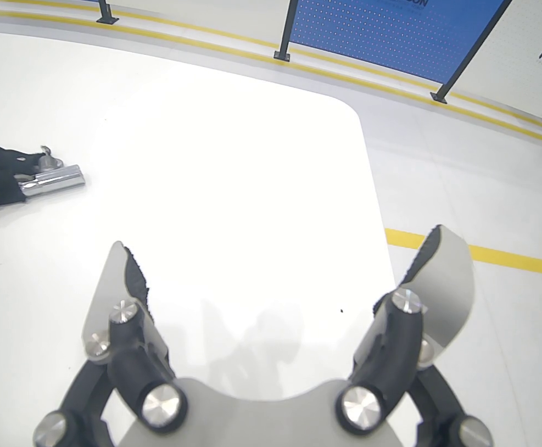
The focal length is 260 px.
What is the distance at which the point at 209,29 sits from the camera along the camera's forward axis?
232.9 cm

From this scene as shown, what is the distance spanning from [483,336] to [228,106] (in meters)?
1.45

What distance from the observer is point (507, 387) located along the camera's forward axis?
3.347 ft

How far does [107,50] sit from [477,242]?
72.07 inches

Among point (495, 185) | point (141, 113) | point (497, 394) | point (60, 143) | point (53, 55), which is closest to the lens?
point (60, 143)

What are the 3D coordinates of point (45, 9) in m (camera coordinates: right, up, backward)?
(-1.982, 1.893, -2.099)

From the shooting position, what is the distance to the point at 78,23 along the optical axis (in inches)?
81.84

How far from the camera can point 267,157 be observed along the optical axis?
310mm

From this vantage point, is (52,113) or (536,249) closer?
(52,113)

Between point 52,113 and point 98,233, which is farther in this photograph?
point 52,113

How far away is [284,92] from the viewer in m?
0.40

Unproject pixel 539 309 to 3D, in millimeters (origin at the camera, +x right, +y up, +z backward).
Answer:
(1384, -443, -1278)

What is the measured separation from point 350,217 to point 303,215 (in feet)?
0.17

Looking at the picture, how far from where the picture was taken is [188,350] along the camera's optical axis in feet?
0.60

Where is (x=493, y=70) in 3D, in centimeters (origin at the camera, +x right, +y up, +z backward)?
(190.9, 131.7, -218.1)

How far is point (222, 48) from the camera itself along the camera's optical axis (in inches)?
87.50

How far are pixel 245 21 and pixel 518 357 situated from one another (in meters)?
2.88

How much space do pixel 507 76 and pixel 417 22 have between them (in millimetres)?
951

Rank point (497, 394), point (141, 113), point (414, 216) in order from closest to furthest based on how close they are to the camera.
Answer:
point (141, 113), point (497, 394), point (414, 216)

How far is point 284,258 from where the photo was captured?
0.24m

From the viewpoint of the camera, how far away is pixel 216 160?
0.965 ft

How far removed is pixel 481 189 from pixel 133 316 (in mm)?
2260
